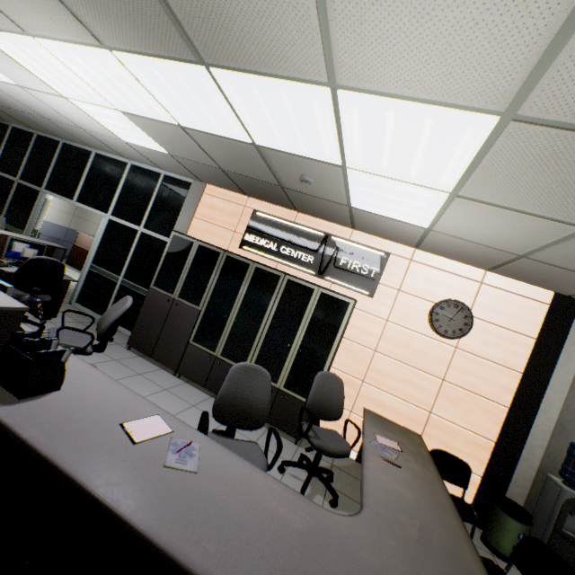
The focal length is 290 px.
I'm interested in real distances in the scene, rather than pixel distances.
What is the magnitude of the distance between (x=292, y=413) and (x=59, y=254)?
491cm

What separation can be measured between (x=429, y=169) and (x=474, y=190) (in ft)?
1.36

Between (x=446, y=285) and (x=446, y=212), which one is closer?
(x=446, y=212)

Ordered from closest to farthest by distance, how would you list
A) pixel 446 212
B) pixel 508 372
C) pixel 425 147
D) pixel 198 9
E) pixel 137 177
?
1. pixel 198 9
2. pixel 425 147
3. pixel 446 212
4. pixel 508 372
5. pixel 137 177

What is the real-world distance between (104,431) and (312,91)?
2.55m

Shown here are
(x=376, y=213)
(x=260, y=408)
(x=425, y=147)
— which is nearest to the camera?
(x=425, y=147)

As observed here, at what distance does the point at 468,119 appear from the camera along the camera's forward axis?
1663 mm

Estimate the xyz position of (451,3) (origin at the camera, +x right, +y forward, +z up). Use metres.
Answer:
(0.65, 1.14, 1.13)

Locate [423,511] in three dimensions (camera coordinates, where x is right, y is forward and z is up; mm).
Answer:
(1060, 2238, -1745)

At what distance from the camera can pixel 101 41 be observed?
234cm

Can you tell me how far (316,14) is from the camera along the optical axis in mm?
1405

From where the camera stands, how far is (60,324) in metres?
4.89

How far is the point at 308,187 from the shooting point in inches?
143

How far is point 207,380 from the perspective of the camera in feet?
14.7

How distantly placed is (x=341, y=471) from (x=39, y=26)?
5.66 meters

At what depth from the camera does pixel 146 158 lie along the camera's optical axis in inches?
213

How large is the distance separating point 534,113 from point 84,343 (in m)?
4.21

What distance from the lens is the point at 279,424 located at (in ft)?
13.5

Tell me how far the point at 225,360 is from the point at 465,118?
4.02m

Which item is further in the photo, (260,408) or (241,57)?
(260,408)

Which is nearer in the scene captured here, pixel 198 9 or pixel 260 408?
pixel 198 9

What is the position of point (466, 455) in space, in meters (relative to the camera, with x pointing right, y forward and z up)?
(2.46, 3.95, -2.32)

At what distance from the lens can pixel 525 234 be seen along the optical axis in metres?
2.69
